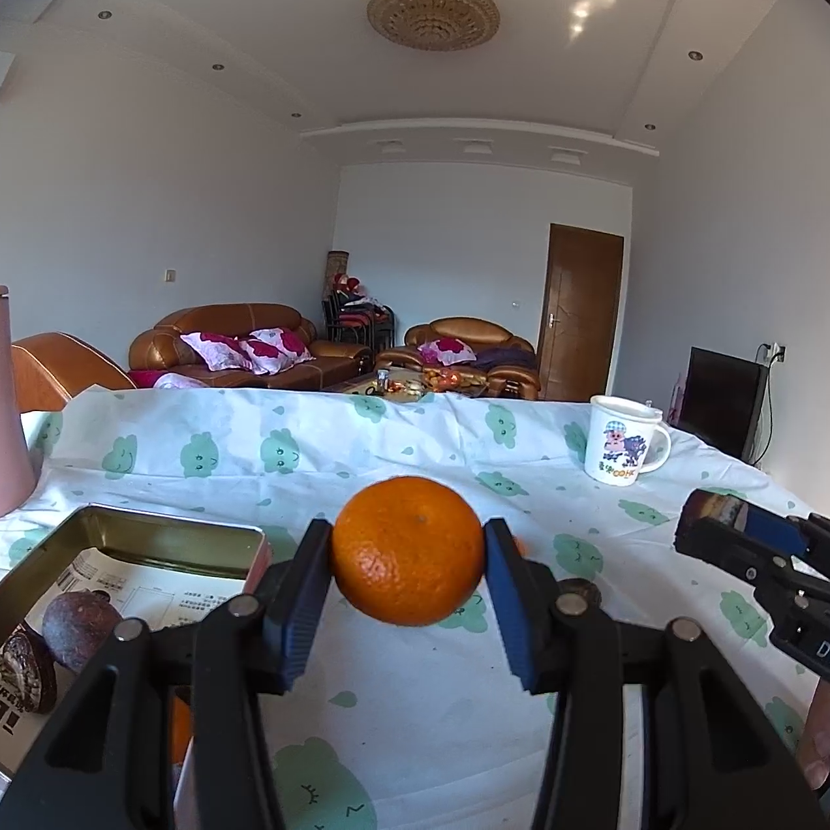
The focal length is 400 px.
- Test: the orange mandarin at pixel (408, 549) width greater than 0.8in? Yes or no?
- yes
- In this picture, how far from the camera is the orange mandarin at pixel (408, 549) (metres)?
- 0.100m
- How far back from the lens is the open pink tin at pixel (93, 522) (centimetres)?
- 21.5cm
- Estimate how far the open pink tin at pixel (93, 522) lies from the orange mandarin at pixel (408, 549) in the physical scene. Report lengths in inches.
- 10.1in
